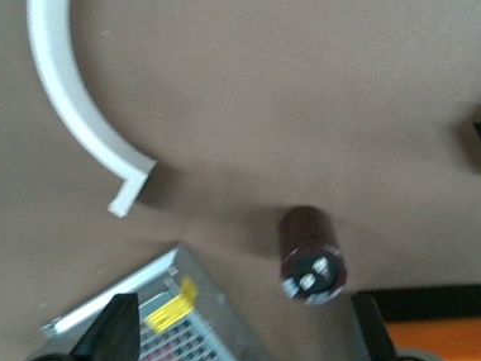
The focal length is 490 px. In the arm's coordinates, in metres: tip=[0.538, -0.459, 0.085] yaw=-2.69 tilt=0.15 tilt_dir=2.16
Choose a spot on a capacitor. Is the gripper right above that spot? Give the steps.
Capacitor: at (313, 262)
Where the gripper would land: (249, 225)
Error right in the image ≈ 0.028 m
Error up in the image ≈ 0.003 m
Image right, in the arm's axes = (cos(yaw), sin(yaw)) = (cos(-2.69), sin(-2.69)) = (-0.900, -0.436)
Image up, in the arm's axes = (-sin(yaw), cos(yaw)) = (0.436, -0.900)
Move = error right × image right + error up × image up = 0.028 × (-0.900, -0.436) + 0.003 × (0.436, -0.900) = (-0.024, -0.015) m
New position = tip + move = (0.538, -0.459) + (-0.024, -0.015) = (0.514, -0.474) m
Distance to move = √((-0.024)² + (-0.015)²) = 0.028 m
Lined up (within 0.02 m)? 0.028 ≥ 0.02, so no
